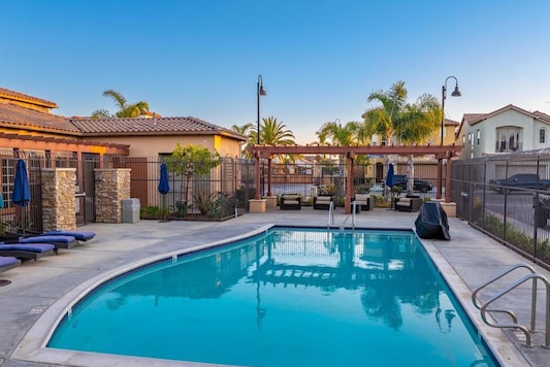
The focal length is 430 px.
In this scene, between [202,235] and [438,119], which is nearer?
[202,235]

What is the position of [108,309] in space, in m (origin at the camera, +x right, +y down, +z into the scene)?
(-2.89, 2.20, 7.53)

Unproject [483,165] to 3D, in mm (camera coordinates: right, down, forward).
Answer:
(6804, -590, 13805)

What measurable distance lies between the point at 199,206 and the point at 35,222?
6200mm

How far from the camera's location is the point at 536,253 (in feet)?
31.5

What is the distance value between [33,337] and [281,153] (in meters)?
15.5

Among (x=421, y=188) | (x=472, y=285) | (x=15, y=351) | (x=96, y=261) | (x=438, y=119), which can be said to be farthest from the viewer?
(x=421, y=188)

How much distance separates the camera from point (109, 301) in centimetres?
794

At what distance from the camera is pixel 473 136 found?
135 ft

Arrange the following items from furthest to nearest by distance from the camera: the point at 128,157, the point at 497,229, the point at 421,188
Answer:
the point at 421,188 > the point at 128,157 > the point at 497,229

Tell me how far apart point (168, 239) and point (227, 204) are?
5.51m

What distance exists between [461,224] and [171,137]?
1336 cm

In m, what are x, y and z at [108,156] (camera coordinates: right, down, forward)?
(-7.40, -1.22, 19.25)

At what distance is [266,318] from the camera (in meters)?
7.28

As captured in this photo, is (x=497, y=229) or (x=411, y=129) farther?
(x=411, y=129)

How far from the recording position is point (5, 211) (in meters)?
14.2

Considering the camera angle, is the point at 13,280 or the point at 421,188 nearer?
the point at 13,280

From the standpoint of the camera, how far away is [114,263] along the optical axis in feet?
31.7

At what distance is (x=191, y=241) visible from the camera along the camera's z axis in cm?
1250

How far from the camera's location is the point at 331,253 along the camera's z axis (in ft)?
41.1

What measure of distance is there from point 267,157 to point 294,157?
60.2 feet

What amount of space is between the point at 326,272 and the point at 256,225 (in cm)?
597

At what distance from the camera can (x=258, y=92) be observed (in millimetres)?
23868
